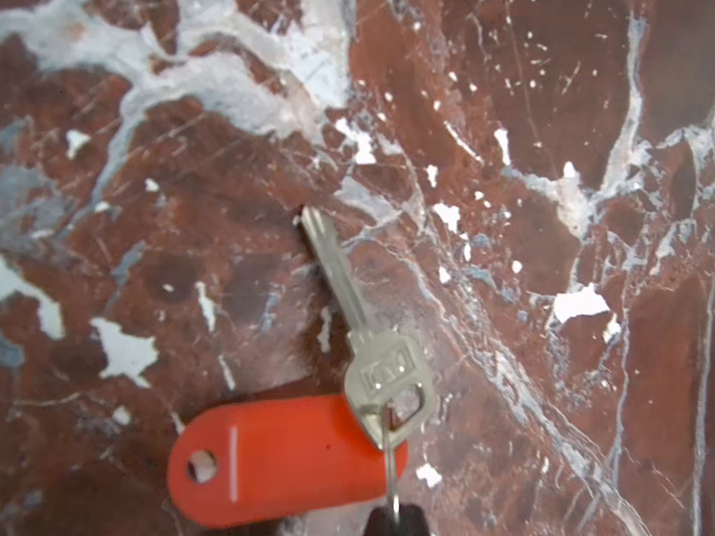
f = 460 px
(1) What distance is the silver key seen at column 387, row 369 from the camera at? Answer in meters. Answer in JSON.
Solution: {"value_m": 0.105}
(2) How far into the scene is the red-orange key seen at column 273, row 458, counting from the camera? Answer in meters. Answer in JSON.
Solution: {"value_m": 0.096}
